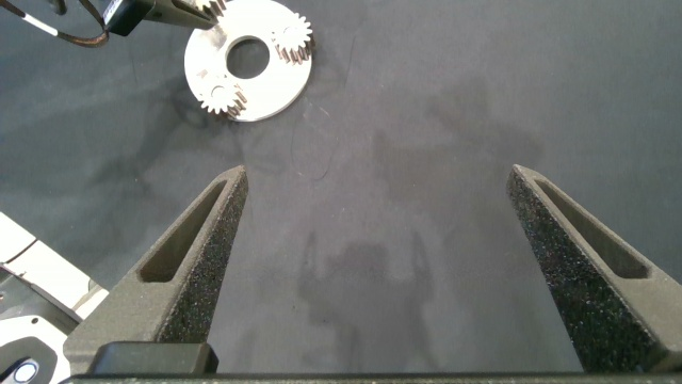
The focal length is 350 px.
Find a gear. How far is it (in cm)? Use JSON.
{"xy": [292, 38], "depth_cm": 35.7}
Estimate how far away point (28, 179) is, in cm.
37.3
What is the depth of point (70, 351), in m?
0.064
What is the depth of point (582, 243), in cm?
8.6
